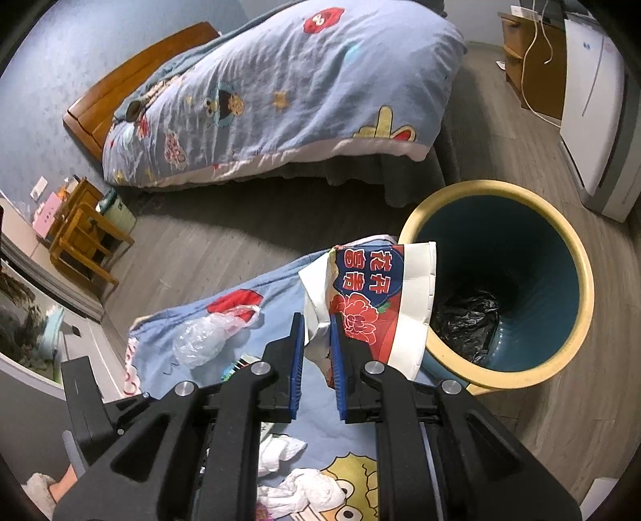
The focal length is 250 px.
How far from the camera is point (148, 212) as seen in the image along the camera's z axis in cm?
125.2

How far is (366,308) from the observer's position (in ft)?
0.417

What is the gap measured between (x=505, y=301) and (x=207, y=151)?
2.592 feet

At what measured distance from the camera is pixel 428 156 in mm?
363

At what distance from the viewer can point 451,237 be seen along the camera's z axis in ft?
1.061

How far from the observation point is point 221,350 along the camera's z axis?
300 mm

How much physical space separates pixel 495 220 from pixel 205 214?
38.36 inches

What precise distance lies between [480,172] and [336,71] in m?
0.572

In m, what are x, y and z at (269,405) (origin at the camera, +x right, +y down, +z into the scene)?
(-0.014, 0.042, 0.062)

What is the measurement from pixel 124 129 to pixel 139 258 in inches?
29.63

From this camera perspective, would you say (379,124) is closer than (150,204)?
Yes

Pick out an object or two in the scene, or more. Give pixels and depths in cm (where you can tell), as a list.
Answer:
- yellow-rimmed teal trash bin (577,281)
- black bag (469,321): 34.3 cm
- blue quilt (280,92): 36.2 cm
- white appliance (592,116)

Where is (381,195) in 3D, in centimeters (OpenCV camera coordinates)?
(17.9, -18.7, 65.8)

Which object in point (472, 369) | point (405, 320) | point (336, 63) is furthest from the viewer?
point (336, 63)

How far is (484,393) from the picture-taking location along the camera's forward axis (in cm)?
16.1

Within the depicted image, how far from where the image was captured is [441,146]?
0.359 m

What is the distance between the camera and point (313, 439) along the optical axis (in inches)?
8.32

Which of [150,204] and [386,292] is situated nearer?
[386,292]
